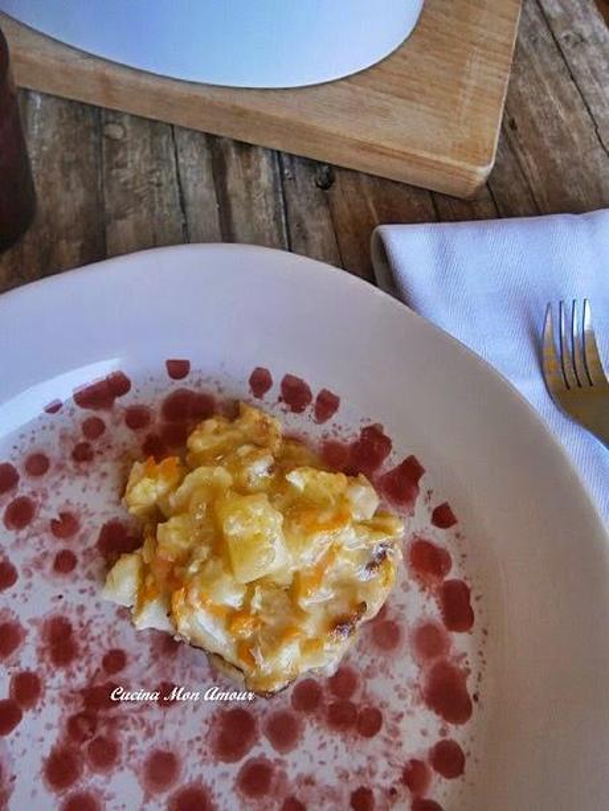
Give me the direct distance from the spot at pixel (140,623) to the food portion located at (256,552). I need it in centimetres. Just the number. 4.7
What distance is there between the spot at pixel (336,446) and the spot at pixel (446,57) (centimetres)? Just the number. 21.4
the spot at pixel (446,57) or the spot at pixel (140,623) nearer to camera spot at pixel (140,623)
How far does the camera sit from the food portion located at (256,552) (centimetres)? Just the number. 47.5
